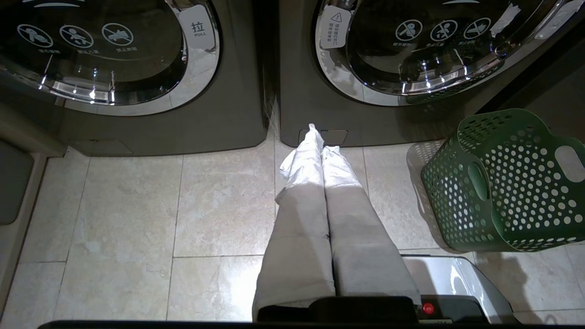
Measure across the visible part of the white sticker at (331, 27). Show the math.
Real size ≈ 5.5 cm
Edges: (320, 25), (346, 31)
Apparent size = sqrt((346 - 320)^2 + (31 - 25)^2) = 27 px
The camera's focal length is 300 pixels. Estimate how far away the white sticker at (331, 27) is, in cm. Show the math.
Depth = focal length * real size / apparent size = 300 * 5.5 / 27 = 61.1 cm
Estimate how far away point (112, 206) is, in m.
1.05
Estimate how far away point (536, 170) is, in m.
0.88
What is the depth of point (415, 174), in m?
1.12
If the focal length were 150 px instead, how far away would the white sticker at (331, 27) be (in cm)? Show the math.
Depth = focal length * real size / apparent size = 150 * 5.5 / 27 = 30.6 cm
